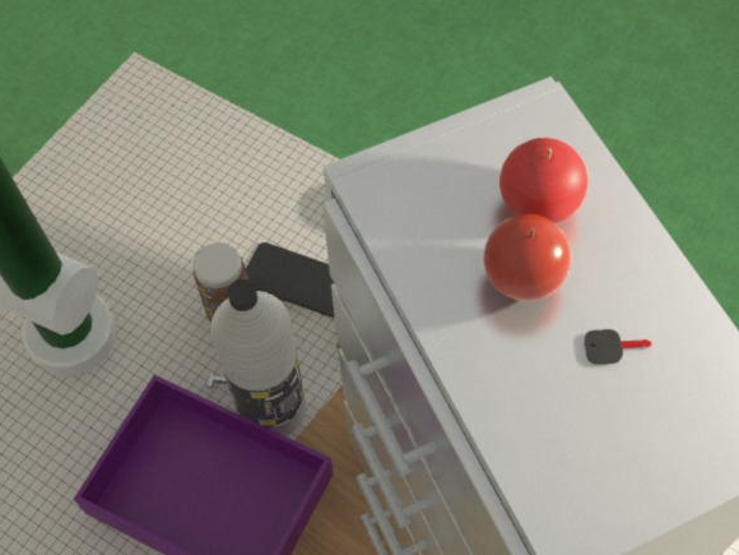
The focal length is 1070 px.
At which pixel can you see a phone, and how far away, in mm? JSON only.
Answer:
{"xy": [292, 278], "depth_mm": 1467}

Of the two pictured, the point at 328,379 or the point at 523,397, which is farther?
the point at 328,379

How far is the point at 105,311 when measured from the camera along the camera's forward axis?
4.653 feet

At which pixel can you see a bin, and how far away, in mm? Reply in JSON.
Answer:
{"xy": [205, 484], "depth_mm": 1332}

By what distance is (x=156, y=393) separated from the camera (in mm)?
1359

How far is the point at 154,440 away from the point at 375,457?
1.573ft

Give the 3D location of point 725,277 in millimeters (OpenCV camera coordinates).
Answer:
(785, 0, 2351)

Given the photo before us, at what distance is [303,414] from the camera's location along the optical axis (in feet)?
4.498

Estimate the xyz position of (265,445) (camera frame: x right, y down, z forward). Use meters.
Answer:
(-0.131, 0.212, 1.352)

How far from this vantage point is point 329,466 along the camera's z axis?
129.5cm

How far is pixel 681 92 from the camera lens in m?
2.606

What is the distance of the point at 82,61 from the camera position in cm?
269.3

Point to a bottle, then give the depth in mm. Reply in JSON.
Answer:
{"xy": [259, 357], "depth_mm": 1159}

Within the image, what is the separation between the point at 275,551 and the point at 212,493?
0.137m

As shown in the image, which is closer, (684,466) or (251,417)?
(684,466)

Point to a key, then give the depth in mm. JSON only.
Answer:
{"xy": [608, 346], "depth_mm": 786}

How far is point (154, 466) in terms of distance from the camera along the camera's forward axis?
4.411ft

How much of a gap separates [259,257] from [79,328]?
262 millimetres

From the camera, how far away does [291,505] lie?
1.316 metres

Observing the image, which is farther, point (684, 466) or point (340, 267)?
point (340, 267)

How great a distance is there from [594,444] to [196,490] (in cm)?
70.0
